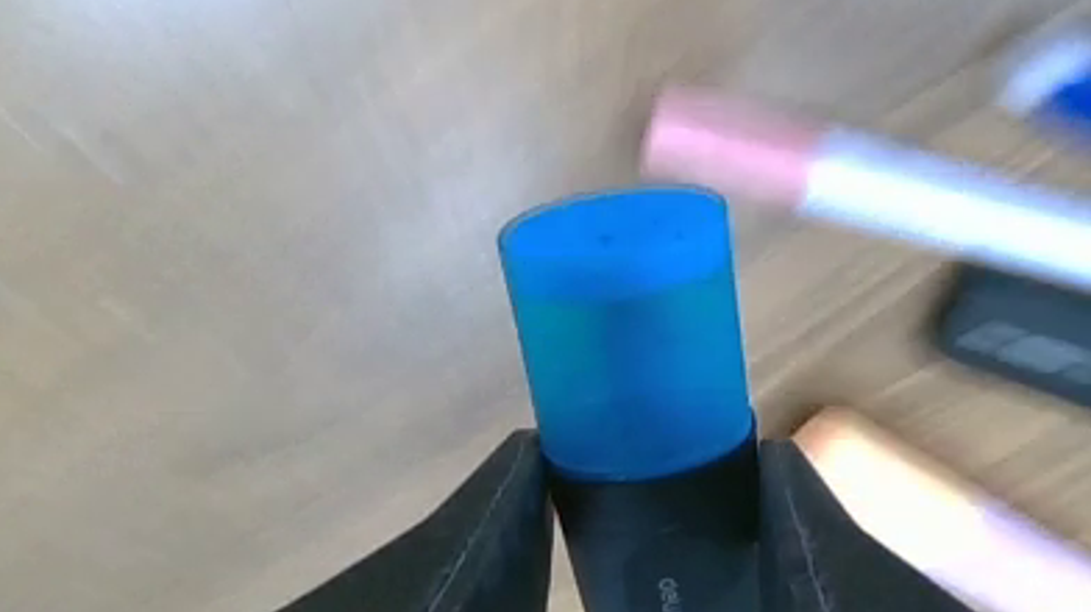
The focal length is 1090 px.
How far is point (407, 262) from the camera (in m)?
0.217
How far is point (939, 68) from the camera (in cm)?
20.5
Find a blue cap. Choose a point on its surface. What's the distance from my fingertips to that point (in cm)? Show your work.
Where the fingertips would meet: pixel (656, 457), depth ≈ 14.9 cm
Blue cap: pixel (619, 276), depth ≈ 11.4 cm
Forward = object depth - fingertip depth = 11.4 - 14.9 = -3.5 cm
Right of the fingertips ≈ -0.2 cm
Down from the fingertips ≈ -2.3 cm
Total distance = √(forward² + right² + down²) = √((-3.5)² + (-0.2)² + (-2.3)²) = 4.2 cm
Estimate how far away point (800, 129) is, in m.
0.209
